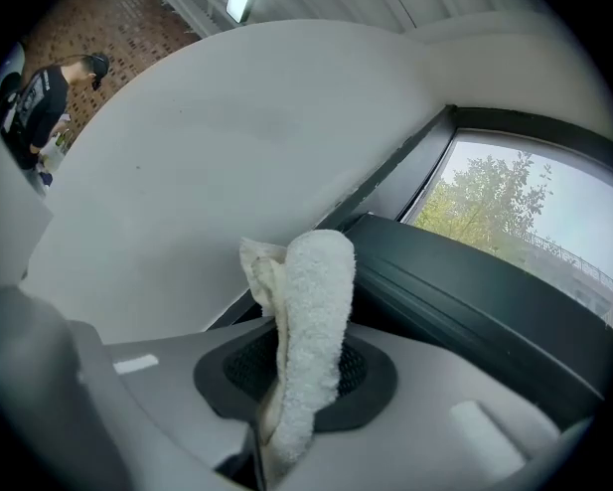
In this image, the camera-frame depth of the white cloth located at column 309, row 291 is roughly 79 mm.
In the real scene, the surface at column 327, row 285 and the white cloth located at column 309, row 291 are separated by 10 mm, point to point.
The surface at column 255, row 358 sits 71 mm from the camera.
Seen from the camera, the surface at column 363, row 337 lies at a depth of 69 mm.
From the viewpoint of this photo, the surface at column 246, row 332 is 75 mm away.
